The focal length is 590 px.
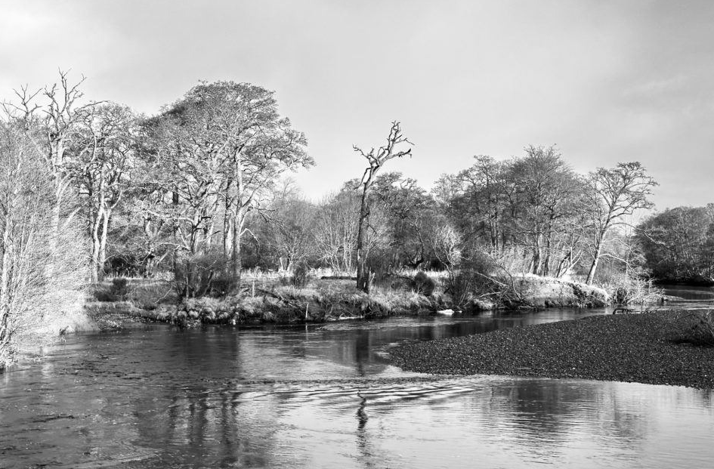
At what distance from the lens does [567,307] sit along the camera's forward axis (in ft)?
139

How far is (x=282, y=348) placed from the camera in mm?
22708

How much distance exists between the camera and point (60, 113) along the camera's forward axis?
3245cm

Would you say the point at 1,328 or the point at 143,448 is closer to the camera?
the point at 143,448

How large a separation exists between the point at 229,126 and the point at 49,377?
2372cm

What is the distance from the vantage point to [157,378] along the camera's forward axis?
16.8 meters

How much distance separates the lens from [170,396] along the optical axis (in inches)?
573

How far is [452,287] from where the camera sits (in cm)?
4097

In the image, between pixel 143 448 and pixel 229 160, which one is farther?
pixel 229 160

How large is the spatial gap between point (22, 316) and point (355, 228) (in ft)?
132

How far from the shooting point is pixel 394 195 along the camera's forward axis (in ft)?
196

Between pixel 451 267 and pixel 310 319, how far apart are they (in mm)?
13053

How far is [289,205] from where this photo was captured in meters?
60.0

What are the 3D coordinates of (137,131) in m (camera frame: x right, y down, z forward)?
(-14.33, -6.74, 38.27)

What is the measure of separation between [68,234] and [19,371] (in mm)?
4272

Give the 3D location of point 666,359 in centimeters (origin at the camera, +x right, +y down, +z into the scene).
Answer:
(909, 369, 1748)

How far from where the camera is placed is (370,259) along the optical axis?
1556 inches

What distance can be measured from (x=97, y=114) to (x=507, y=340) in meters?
27.8

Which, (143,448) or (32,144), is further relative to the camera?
(32,144)

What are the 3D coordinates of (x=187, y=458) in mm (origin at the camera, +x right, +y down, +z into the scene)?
(-2884, 3794, 9930)

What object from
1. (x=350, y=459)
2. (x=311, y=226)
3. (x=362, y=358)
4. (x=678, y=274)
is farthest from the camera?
(x=678, y=274)

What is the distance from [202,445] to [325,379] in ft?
22.2

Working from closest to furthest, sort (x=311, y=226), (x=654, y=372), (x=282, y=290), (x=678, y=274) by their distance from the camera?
(x=654, y=372)
(x=282, y=290)
(x=311, y=226)
(x=678, y=274)
